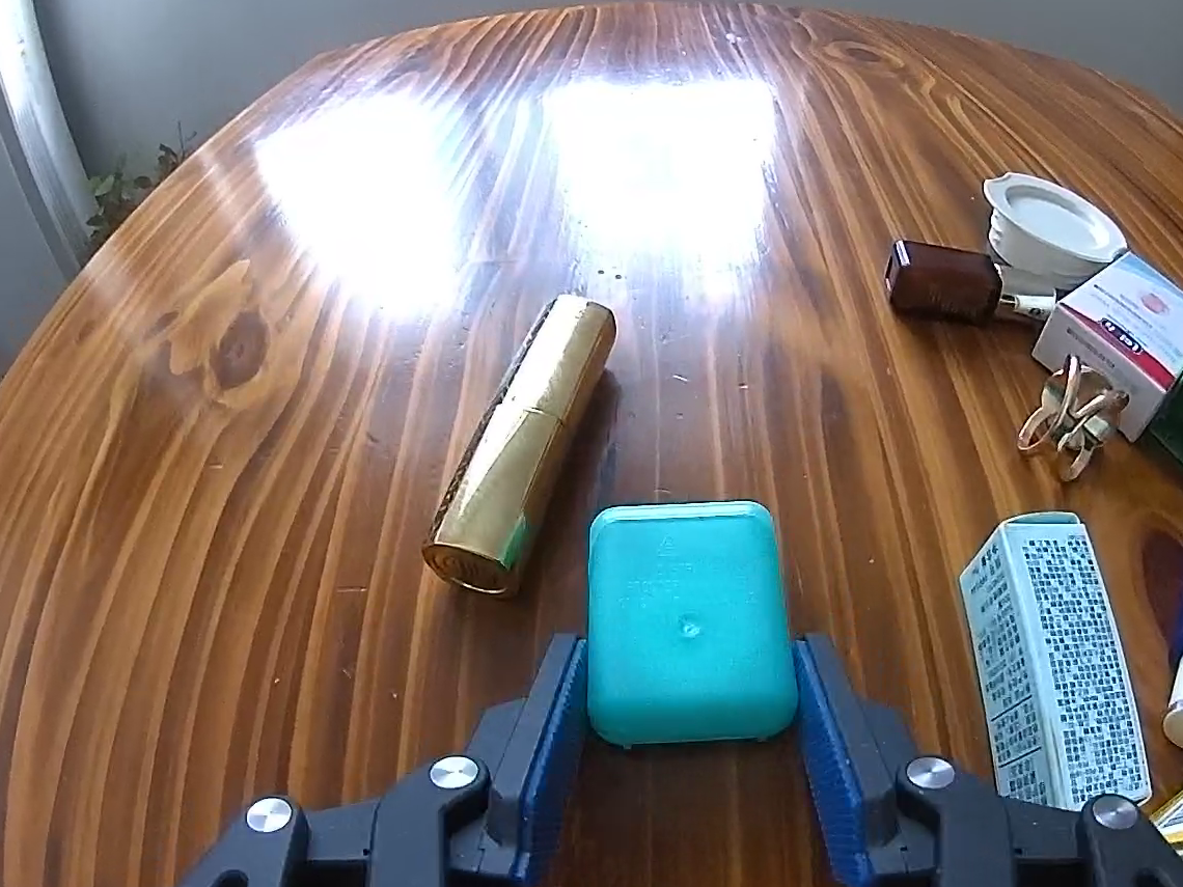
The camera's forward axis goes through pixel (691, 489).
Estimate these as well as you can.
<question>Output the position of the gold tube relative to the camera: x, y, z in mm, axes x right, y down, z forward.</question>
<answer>(-39, -1, 133)</answer>
